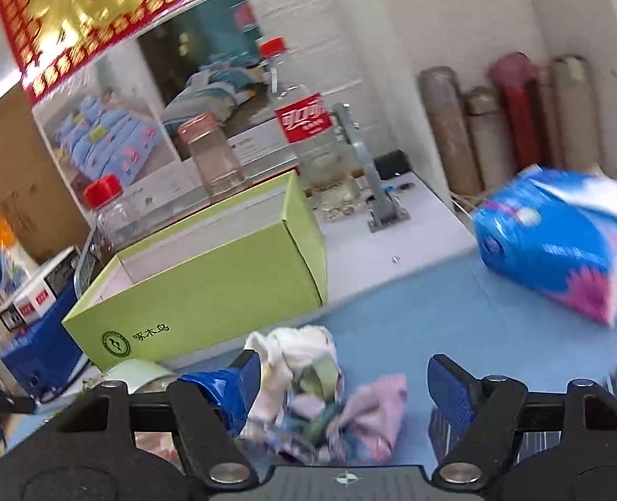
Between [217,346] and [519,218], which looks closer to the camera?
[519,218]

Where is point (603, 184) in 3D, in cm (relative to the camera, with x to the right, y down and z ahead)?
(19.7, -4.7, 20.8)

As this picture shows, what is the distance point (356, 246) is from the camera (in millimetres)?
408

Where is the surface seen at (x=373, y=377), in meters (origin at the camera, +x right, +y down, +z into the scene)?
(0.045, 0.089, 0.263)

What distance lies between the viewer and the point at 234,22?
1.609ft

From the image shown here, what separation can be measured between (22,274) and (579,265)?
78.1cm

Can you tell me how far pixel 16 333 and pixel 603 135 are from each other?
92.4 centimetres

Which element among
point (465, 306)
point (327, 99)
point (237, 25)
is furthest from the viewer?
point (327, 99)

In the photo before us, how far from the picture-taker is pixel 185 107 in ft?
1.766

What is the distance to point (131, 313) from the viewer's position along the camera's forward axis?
343mm

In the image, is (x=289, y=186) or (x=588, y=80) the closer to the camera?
(x=289, y=186)

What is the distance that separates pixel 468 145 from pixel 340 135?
0.229 meters

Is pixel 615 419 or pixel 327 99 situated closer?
pixel 615 419

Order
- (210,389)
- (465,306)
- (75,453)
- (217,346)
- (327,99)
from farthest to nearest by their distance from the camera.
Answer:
(327,99) > (217,346) > (465,306) > (210,389) > (75,453)

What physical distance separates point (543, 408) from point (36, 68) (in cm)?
73.3

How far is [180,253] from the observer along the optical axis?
478mm

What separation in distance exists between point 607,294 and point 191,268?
1.011 feet

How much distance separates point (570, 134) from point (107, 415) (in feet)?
2.101

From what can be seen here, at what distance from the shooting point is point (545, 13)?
0.459 metres

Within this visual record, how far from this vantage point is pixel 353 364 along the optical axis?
28.3 cm

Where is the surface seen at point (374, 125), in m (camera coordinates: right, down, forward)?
(0.098, -0.191, 0.574)

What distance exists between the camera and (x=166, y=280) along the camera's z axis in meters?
0.325

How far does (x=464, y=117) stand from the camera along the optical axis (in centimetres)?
52.8
